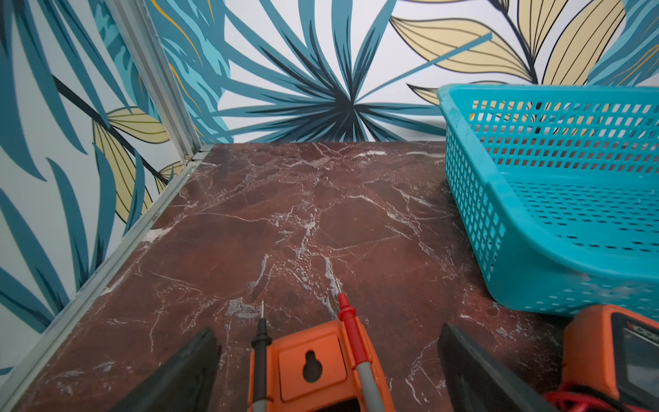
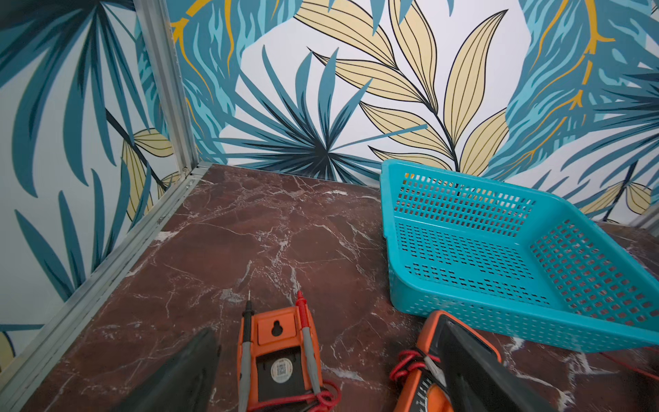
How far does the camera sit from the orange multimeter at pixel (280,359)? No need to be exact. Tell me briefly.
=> 0.23 m or so.
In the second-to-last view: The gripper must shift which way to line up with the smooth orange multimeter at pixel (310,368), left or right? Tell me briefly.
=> Left, no doubt.
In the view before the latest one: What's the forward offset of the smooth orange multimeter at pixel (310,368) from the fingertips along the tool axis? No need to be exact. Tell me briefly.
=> 0.02 m along the approach axis.
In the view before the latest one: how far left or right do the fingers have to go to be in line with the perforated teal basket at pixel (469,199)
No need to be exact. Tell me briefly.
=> 0.14 m right, roughly.
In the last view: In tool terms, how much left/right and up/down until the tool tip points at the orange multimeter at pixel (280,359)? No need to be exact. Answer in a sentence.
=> Move 0.05 m left and 0.14 m down to align with the orange multimeter at pixel (280,359).
